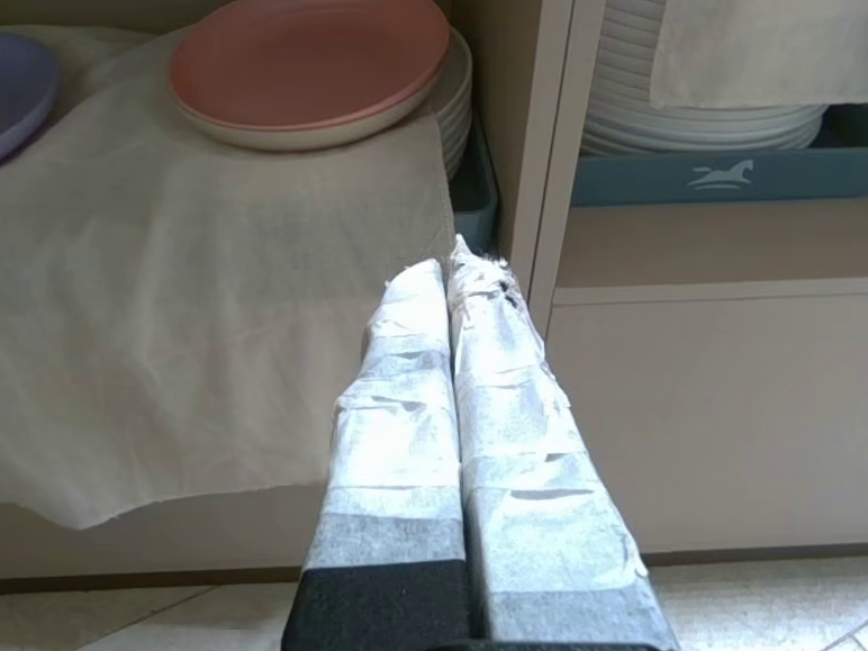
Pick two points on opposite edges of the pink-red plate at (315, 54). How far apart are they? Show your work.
Actual span ≈ 19.0 cm
Endpoints: (169, 72), (448, 38)
Span in the image = √((448 - 169)² + (72 - 38)²) = 281 px
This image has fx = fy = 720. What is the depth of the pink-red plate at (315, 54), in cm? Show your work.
Distance = focal length × actual span / span in the image = 720 × 19.0 / 281 = 48.7 cm
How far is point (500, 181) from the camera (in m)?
0.46
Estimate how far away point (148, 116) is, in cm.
47.9
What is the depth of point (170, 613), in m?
0.72
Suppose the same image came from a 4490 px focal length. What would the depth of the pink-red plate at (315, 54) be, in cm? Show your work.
Distance = focal length × actual span / span in the image = 4490 × 19.0 / 281 = 303.6 cm
